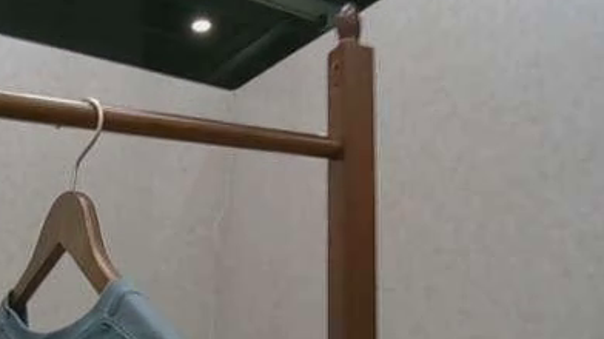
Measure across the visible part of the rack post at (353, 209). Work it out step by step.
Actual span ≈ 4.3 cm
Opposite edges: (328, 209), (375, 209)
Apparent span = 375 − 328 = 47 px
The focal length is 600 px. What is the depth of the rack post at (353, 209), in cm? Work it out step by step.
Depth = focal length × actual span ÷ apparent span = 600 × 4.3 ÷ 47 = 54.9 cm
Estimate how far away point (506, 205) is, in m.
1.36
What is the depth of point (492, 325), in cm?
135.8
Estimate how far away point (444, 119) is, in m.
1.56
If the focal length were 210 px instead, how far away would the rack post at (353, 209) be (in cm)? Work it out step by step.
Depth = focal length × actual span ÷ apparent span = 210 × 4.3 ÷ 47 = 19.2 cm
